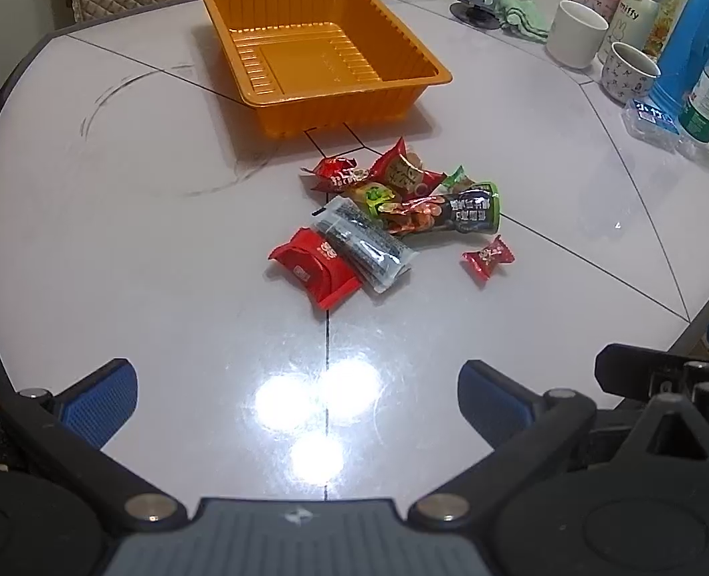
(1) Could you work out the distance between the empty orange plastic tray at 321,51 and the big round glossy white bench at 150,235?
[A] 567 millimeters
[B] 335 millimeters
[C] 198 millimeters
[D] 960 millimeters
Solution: [B]
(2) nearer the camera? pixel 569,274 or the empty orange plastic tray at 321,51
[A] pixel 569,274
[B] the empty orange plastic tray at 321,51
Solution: [A]
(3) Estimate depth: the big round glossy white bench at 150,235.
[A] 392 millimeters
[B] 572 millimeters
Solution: [A]
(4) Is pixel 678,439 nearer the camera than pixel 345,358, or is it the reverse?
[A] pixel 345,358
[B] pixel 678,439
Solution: [B]
